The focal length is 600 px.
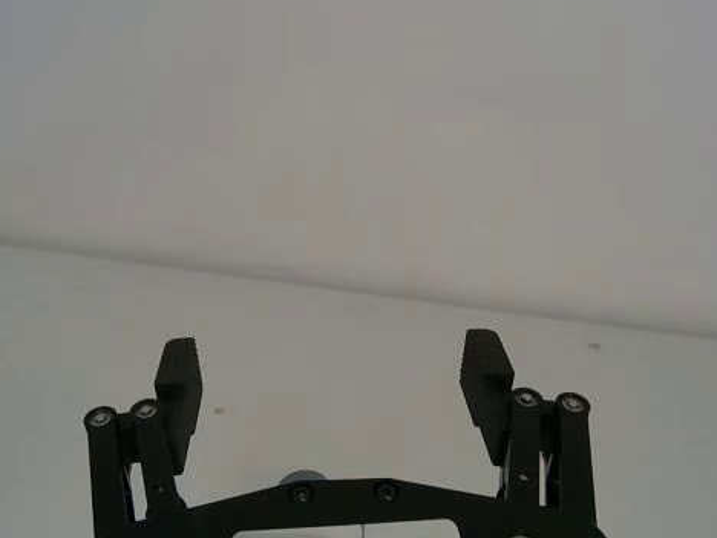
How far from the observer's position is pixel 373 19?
390mm

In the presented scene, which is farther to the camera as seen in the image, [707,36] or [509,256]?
[509,256]

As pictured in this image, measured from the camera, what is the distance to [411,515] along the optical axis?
0.12 metres

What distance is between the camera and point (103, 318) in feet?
1.39

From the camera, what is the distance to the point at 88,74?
429mm

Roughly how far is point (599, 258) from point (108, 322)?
1.191 ft

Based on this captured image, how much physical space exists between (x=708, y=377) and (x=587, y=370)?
0.08 meters

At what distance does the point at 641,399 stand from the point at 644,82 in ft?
0.67

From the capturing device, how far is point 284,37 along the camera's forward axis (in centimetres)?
40.1

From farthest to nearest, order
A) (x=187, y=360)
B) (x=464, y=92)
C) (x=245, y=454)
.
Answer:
(x=464, y=92) > (x=245, y=454) > (x=187, y=360)

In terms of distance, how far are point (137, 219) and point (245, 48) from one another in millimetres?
172

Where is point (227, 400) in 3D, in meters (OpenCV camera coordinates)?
(-0.082, 0.082, 0.368)

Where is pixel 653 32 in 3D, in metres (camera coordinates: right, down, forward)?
(0.176, -0.141, 0.379)

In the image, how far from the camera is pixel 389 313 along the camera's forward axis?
1.525ft

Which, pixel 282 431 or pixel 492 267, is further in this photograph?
pixel 492 267

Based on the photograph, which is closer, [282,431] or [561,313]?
[282,431]

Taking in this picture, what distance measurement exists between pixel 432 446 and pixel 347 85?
0.24m

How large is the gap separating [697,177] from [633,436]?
17.9 centimetres

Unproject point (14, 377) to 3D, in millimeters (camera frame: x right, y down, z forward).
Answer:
(-219, 69, 363)

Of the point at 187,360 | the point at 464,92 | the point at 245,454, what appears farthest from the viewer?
the point at 464,92

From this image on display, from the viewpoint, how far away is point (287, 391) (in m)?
0.38

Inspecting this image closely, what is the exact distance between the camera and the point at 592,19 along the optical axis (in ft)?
1.24

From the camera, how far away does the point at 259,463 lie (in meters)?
0.33
